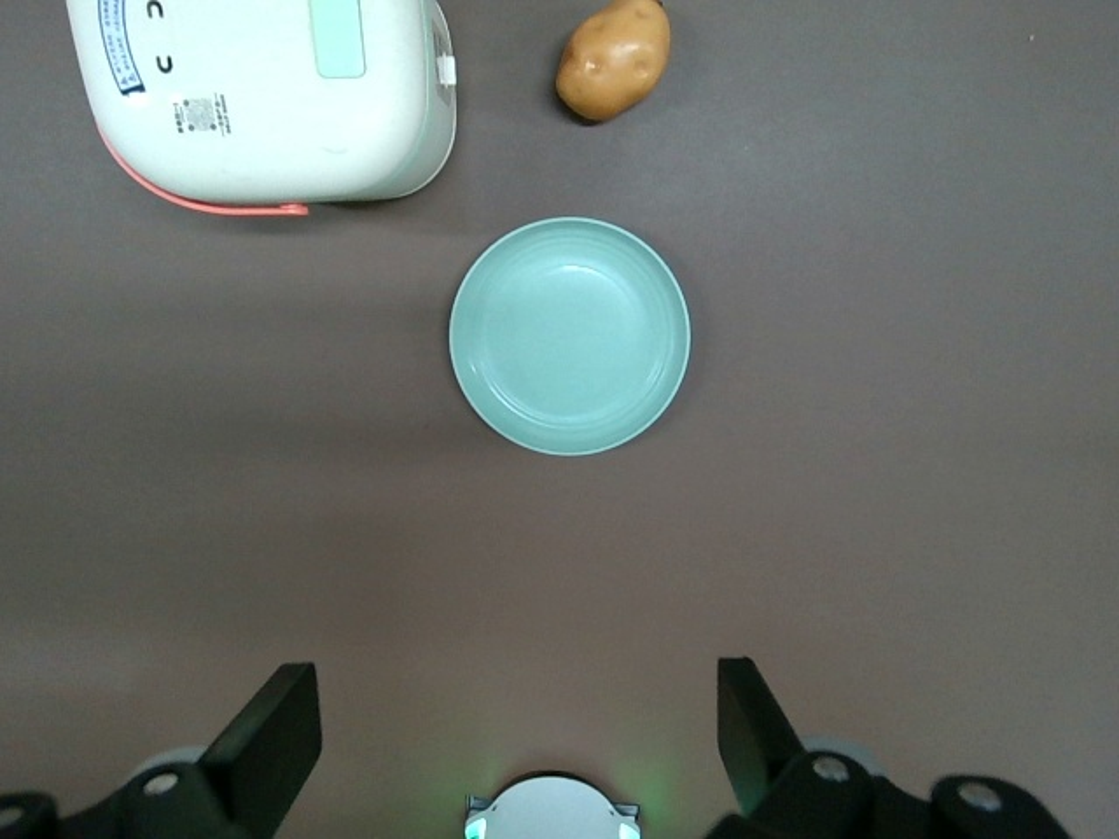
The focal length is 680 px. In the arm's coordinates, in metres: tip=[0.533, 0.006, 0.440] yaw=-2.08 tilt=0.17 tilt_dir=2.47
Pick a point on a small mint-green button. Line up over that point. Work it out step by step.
Small mint-green button: pixel (340, 39)
Where the gripper would land: (571, 335)
Offset right in the picture ≈ -0.114 m
Offset up in the picture ≈ 0.188 m
Picture right, in the arm's axes = (cos(yaw), sin(yaw)) = (cos(-2.08), sin(-2.08)) = (-0.487, -0.873)
Picture up, in the arm's axes = (-sin(yaw), cos(yaw)) = (0.873, -0.487)
Move = offset right × picture right + offset up × picture up = -0.114 × (-0.487, -0.873) + 0.188 × (0.873, -0.487) = (0.220, 0.008) m
Target = tip + move = (0.533, 0.006) + (0.220, 0.008) = (0.753, 0.014) m
Distance to move = √(0.220² + 0.008²) = 0.220 m
Lined up to begin with (within 0.02 m)? 0.220 ≥ 0.02, so no
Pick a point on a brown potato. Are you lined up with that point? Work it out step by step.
Brown potato: pixel (616, 56)
Where the gripper would land: (571, 335)
Offset right in the picture ≈ 0.036 m
Offset up in the picture ≈ 0.204 m
Picture right, in the arm's axes = (cos(yaw), sin(yaw)) = (cos(-2.08), sin(-2.08)) = (-0.487, -0.873)
Picture up, in the arm's axes = (-sin(yaw), cos(yaw)) = (0.873, -0.487)
Move = offset right × picture right + offset up × picture up = 0.036 × (-0.487, -0.873) + 0.204 × (0.873, -0.487) = (0.161, -0.131) m
Target = tip + move = (0.533, 0.006) + (0.161, -0.131) = (0.694, -0.125) m
Distance to move = √(0.161² + (-0.131)²) = 0.208 m
Lined up (within 0.02 m)? 0.208 ≥ 0.02, so no
